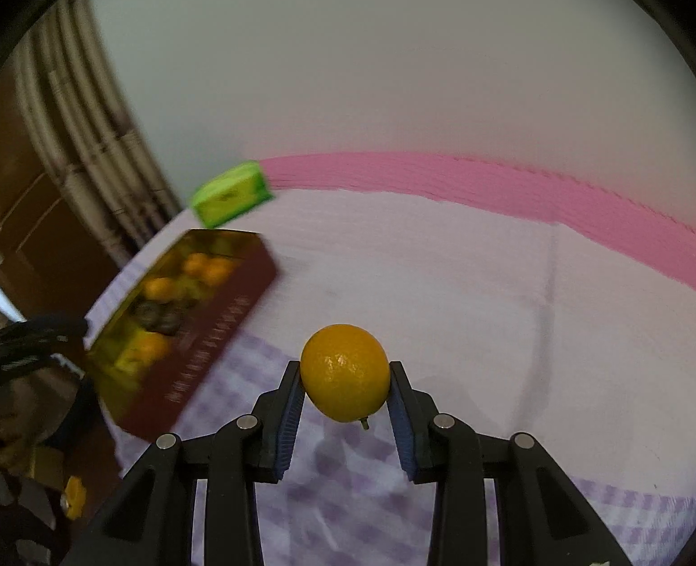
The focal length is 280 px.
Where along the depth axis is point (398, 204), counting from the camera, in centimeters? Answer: 33.3 centimeters
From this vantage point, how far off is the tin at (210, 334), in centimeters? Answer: 22.2 centimeters
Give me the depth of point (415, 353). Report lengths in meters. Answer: 0.193 meters
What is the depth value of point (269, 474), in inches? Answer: 2.4 inches
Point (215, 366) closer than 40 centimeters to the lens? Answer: yes
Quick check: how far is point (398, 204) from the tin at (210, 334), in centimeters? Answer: 25.8 centimeters
